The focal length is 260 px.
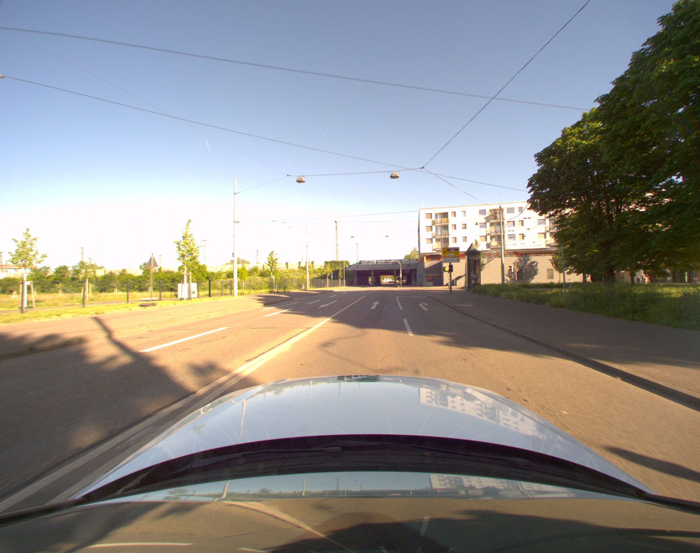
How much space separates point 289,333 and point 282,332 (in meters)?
0.35

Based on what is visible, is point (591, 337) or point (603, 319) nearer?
point (591, 337)

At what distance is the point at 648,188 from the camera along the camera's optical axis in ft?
44.8

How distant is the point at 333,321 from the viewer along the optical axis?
31.1ft

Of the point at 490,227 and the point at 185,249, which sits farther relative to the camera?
the point at 490,227

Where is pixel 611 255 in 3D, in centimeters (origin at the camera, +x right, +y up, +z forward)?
(1667, 122, 1705)

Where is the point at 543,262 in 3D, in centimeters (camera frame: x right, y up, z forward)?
(3689, 232, 5117)

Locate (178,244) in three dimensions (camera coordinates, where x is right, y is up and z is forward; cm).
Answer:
(-1270, 215, 1881)

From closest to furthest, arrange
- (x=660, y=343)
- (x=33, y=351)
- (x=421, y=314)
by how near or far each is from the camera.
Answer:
1. (x=660, y=343)
2. (x=33, y=351)
3. (x=421, y=314)

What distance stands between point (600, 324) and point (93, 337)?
1488 cm

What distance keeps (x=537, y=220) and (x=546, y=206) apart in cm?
4251

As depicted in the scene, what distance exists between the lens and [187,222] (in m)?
19.5

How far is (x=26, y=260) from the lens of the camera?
19.9m

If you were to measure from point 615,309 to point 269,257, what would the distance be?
31.3 meters

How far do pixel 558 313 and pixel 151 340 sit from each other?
1354 cm

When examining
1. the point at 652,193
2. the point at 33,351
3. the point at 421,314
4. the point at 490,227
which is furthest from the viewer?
the point at 490,227

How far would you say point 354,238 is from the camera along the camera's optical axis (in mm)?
41457

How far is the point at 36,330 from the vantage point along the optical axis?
7.99 m

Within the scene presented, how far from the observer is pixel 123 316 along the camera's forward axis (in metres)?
11.2

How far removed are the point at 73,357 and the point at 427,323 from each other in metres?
9.17

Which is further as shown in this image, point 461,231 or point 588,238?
point 461,231

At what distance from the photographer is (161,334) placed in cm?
792

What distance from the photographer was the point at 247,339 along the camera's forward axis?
22.5 feet
